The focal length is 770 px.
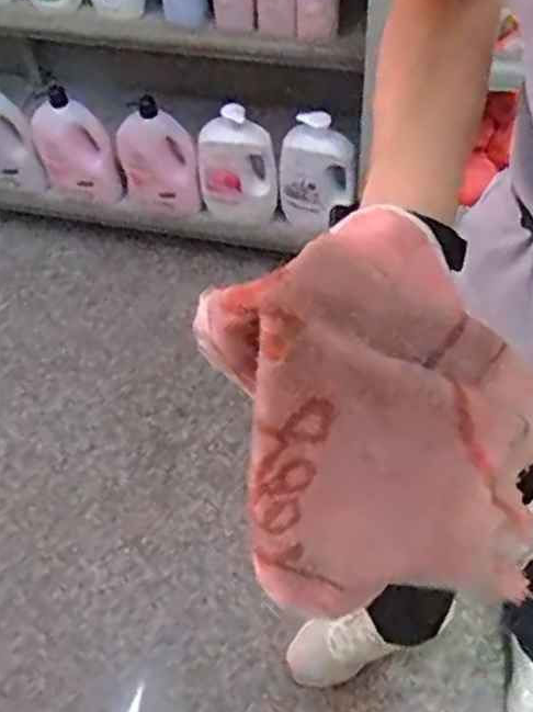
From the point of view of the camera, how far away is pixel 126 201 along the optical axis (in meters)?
1.666

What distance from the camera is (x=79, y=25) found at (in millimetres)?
1356

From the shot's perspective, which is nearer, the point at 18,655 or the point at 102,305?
the point at 18,655

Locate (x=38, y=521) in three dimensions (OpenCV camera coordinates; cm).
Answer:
(-42.7, 30.8, 148.9)

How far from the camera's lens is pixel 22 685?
52.79 inches

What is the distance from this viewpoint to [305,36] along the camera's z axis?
131.2 cm

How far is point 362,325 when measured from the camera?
397mm

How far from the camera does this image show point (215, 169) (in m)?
1.487

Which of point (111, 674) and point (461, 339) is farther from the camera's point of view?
point (111, 674)

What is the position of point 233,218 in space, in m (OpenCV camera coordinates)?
(-0.073, -0.299, 1.659)

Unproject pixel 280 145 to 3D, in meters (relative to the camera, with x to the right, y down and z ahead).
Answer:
(0.027, -0.408, 1.467)

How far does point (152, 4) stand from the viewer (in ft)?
4.440

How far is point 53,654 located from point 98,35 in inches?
42.88

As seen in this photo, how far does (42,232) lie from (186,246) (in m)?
0.359

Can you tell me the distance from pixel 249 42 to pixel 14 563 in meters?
1.032

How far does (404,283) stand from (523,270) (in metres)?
0.193

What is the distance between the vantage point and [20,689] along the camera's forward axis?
4.389ft

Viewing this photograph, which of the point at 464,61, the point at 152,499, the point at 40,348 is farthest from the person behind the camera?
the point at 40,348

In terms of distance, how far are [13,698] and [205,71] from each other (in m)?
1.125

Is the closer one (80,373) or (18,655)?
(18,655)

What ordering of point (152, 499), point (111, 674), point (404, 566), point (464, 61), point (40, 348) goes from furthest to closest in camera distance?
1. point (40, 348)
2. point (152, 499)
3. point (111, 674)
4. point (464, 61)
5. point (404, 566)

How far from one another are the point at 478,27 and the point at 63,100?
1.175m

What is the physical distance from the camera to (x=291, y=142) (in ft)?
4.753
